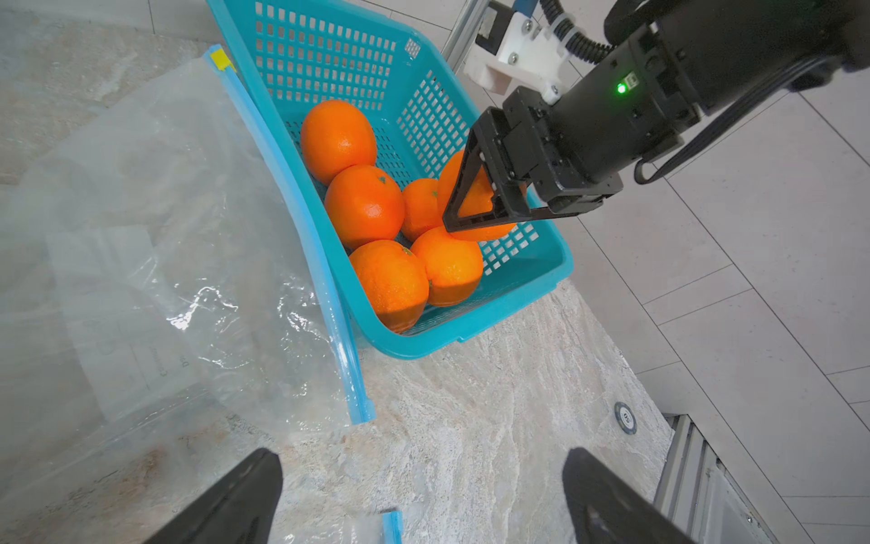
Q: Compared with the blue basket at [508, 307], is the blue zip strip at [296, 198] further right or left in the photo?
A: Left.
Q: In this photo, would you say the blue zip strip at [296, 198] is down or up from the blue basket at [508, 307]?
A: Up.
